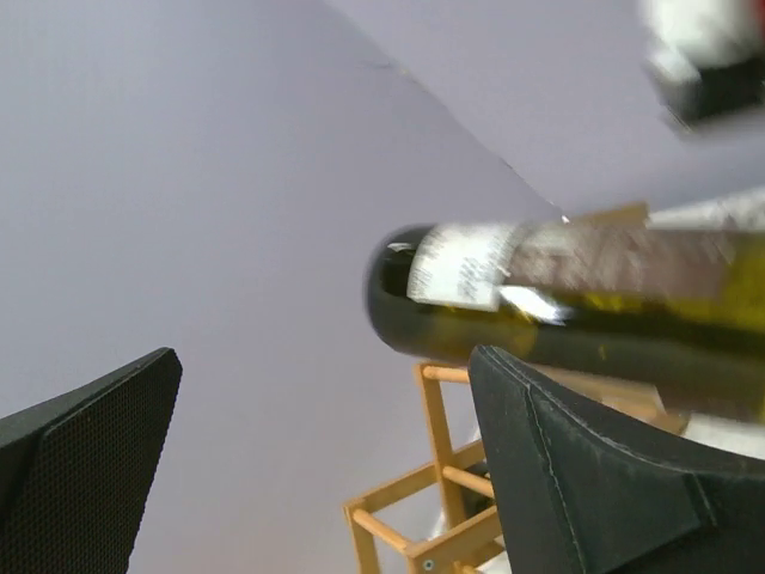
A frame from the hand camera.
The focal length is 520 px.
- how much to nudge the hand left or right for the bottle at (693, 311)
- Just about 12.8cm right.
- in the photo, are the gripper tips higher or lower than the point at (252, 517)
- In the photo, the gripper tips appear higher than the point at (252, 517).
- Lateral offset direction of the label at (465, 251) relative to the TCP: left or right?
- Easy: right.
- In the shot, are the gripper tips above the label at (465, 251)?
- No.
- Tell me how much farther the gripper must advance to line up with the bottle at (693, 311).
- 2.8cm along the approach axis.
